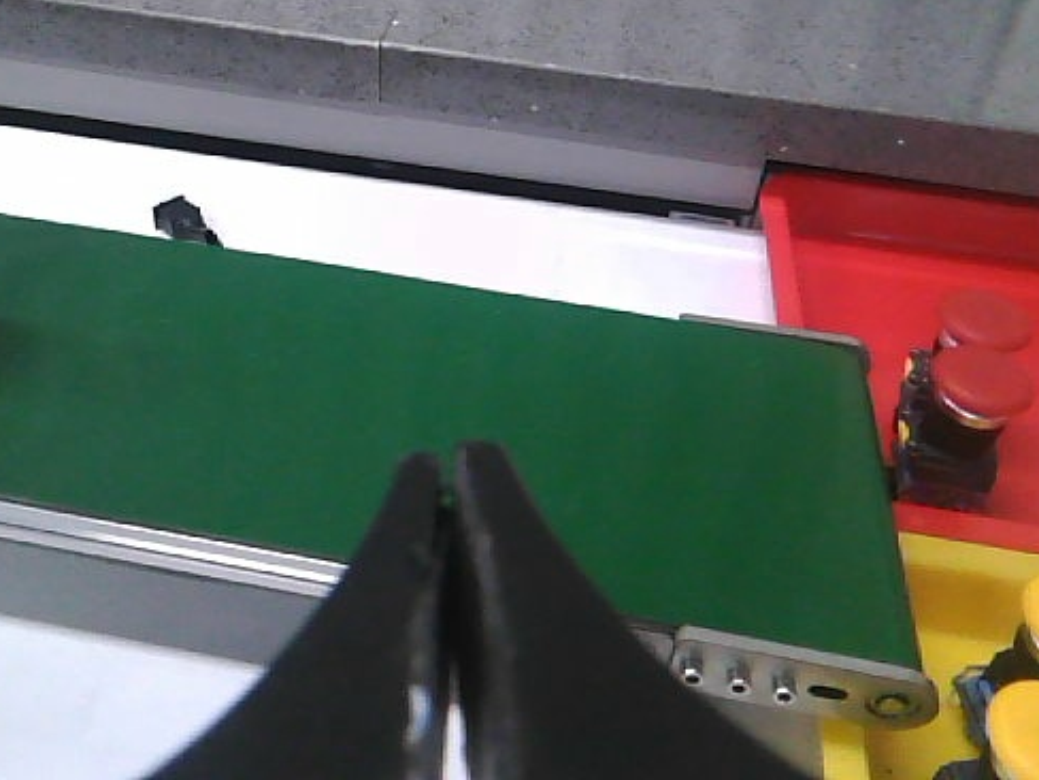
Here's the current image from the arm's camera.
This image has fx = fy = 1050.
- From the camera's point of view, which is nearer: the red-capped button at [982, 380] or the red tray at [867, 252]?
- The red-capped button is closest.
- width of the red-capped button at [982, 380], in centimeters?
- 3.7 centimeters or so.
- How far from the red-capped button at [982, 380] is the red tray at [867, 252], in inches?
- Close to 7.6 inches.
